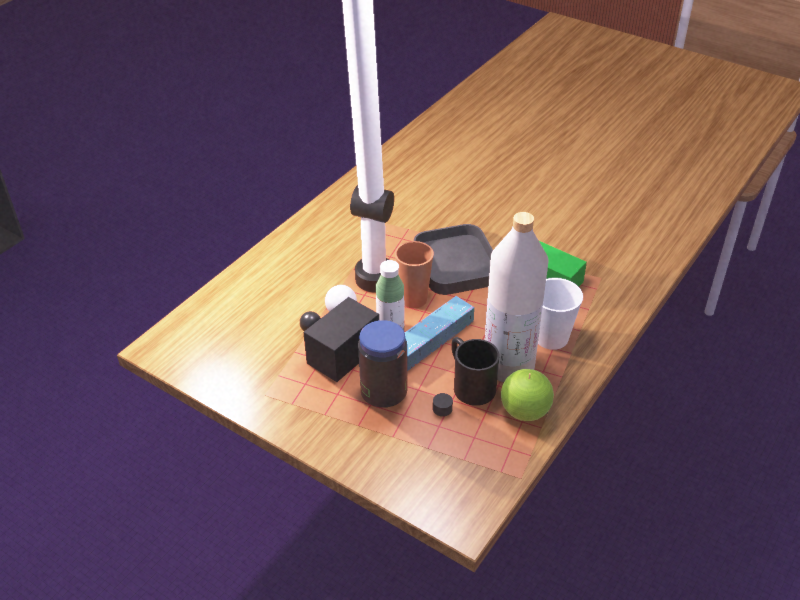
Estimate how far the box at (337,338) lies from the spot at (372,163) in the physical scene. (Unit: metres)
0.29 meters
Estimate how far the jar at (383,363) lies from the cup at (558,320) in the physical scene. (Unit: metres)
0.32 meters
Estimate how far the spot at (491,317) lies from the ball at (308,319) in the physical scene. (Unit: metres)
0.33 meters
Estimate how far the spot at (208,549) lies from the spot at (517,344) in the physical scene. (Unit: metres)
1.16 meters
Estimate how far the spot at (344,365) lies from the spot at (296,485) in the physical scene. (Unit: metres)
0.96 meters
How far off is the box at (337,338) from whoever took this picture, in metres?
I'd estimate 1.54 meters.
